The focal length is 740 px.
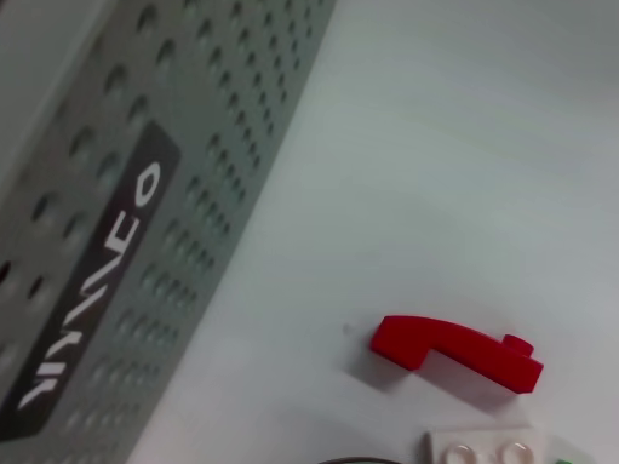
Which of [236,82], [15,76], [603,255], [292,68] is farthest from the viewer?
[603,255]

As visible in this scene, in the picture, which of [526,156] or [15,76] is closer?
[15,76]

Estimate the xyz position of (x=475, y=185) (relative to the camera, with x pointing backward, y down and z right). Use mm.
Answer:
(-239, -15, 54)

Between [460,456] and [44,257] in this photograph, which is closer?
[44,257]

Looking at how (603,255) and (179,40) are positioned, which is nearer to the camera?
(179,40)

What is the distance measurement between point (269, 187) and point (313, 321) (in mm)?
46

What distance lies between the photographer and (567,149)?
0.241 metres

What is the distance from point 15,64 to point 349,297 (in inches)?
6.48

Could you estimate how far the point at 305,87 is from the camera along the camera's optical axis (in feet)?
0.818

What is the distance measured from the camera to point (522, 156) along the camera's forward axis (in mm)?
241

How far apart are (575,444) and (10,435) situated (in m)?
0.163

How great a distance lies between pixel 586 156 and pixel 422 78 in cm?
6.0

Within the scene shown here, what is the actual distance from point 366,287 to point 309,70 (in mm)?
72

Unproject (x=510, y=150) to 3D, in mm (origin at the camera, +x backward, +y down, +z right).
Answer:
(-241, -27, 66)

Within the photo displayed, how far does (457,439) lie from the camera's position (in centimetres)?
21.3

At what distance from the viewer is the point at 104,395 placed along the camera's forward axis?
0.529 ft

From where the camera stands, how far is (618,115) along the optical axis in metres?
0.243

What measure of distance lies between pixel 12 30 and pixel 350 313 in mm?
165

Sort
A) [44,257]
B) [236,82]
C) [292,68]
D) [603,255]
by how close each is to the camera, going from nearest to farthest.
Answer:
[44,257]
[236,82]
[292,68]
[603,255]

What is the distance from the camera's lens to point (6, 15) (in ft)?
0.262

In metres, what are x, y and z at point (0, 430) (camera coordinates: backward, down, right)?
(-0.121, 0.032, -0.049)

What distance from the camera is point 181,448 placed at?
225 millimetres

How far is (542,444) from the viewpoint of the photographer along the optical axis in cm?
22.0
